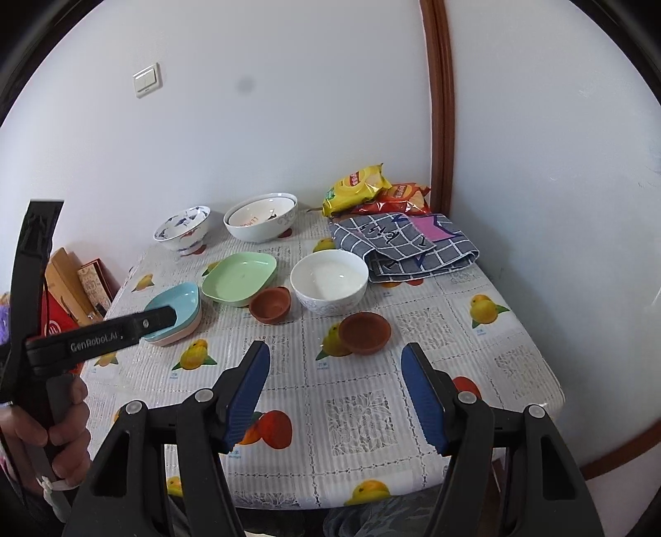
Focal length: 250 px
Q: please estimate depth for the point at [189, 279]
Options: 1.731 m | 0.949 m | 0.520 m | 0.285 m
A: 0.520 m
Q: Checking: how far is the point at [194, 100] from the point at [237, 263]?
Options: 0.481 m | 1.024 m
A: 0.481 m
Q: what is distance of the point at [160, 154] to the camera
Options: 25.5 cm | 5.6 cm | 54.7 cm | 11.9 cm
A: 54.7 cm
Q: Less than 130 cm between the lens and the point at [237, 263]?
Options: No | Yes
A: Yes
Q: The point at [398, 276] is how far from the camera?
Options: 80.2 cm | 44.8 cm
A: 44.8 cm
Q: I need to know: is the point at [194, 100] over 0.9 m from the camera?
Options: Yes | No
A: No
